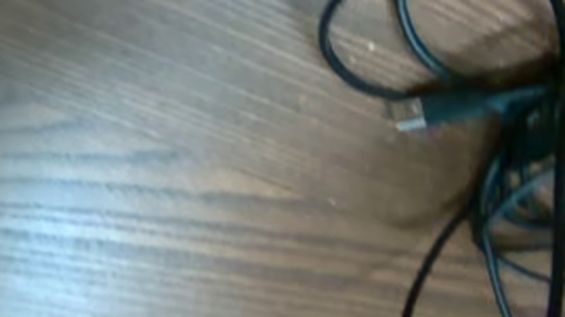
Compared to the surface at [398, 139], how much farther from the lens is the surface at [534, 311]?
7 cm farther.
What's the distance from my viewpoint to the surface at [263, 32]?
I'd say 30 cm.
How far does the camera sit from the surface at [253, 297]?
It's about 37 cm away.
